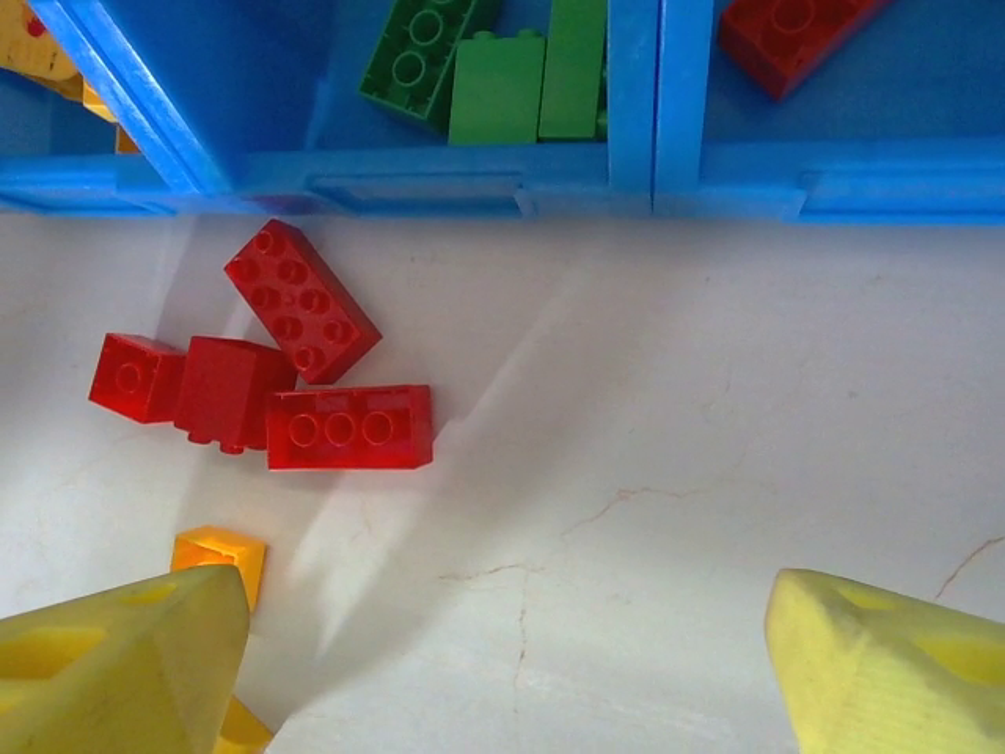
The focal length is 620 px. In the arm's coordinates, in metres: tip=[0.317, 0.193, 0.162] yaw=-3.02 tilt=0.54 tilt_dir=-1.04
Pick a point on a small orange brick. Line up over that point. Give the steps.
Small orange brick: at (208, 545)
Where the gripper would land: (596, 475)
Offset right in the picture ≈ -0.157 m
Offset up in the picture ≈ -0.033 m
Picture right, in the arm's axes = (cos(yaw), sin(yaw)) = (cos(-3.02), sin(-3.02)) = (-0.993, -0.121)
Picture up, in the arm's axes = (-sin(yaw), cos(yaw)) = (0.121, -0.993)
Move = offset right · picture right + offset up · picture up = -0.157 · (-0.993, -0.121) + (-0.033) · (0.121, -0.993) = (0.152, 0.052) m
New position = tip + move = (0.317, 0.193) + (0.152, 0.052) = (0.469, 0.245) m
Length of the move = √(0.152² + 0.052²) = 0.161 m
Lined up before the move (within 0.02 m)? 0.161 ≥ 0.02, so no
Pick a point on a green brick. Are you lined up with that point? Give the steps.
Green brick: at (500, 71)
Where the gripper would land: (596, 475)
Offset right in the picture ≈ -0.029 m
Offset up in the picture ≈ 0.142 m
Picture right, in the arm's axes = (cos(yaw), sin(yaw)) = (cos(-3.02), sin(-3.02)) = (-0.993, -0.121)
Picture up, in the arm's axes = (-sin(yaw), cos(yaw)) = (0.121, -0.993)
Move = offset right · picture right + offset up · picture up = -0.029 · (-0.993, -0.121) + 0.142 · (0.121, -0.993) = (0.046, -0.137) m
New position = tip + move = (0.317, 0.193) + (0.046, -0.137) = (0.363, 0.056) m
Length of the move = √(0.046² + (-0.137)²) = 0.145 m
Lined up (within 0.02 m)? 0.145 ≥ 0.02, so no
